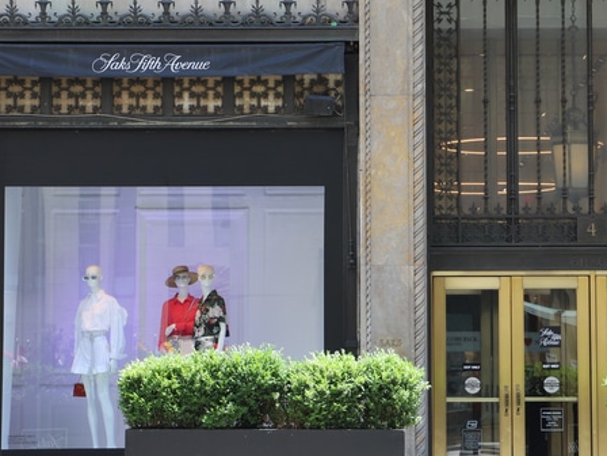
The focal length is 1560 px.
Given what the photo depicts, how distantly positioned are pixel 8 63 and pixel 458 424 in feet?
19.8

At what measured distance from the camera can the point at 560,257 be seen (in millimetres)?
16563

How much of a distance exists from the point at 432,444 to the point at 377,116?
11.6 feet

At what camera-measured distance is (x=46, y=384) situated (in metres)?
16.7

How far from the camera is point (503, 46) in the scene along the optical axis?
16.8 m

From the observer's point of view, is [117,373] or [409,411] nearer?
[409,411]

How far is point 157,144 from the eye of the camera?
1667 cm

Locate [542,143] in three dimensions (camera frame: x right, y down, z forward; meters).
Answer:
(2.58, -0.91, 16.72)

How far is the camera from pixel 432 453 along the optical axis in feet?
54.4

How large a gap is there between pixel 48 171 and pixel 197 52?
208 centimetres

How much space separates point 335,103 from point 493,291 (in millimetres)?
2629

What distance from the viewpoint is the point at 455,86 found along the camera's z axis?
55.0 ft

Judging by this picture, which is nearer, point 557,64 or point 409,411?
point 409,411

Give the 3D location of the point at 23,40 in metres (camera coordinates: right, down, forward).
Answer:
(-2.91, -1.96, 16.40)

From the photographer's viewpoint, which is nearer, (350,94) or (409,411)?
(409,411)

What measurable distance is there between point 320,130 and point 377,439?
5398 millimetres

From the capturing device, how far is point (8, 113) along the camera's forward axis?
654 inches

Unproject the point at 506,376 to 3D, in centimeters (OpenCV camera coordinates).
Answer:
(215, 158, 1654)

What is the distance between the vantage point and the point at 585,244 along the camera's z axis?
16.6m

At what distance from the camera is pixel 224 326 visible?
16.7 meters

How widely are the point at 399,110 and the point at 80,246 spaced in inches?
145
